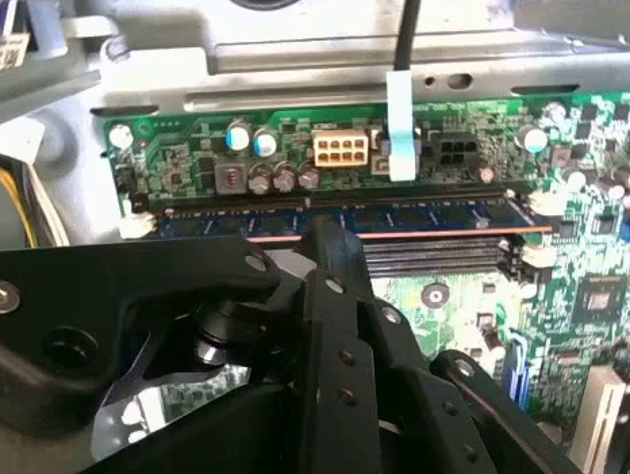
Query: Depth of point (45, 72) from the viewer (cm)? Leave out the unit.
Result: 15.7
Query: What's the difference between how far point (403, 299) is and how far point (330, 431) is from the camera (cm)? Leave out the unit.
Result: 15.4
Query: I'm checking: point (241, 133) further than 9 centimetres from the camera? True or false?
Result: True.
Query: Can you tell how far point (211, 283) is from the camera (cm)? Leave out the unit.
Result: 9.7
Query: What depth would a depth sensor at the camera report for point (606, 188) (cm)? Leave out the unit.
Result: 20.0
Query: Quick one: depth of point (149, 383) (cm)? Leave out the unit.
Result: 9.7
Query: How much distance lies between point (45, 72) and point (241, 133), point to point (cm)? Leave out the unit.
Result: 6.2
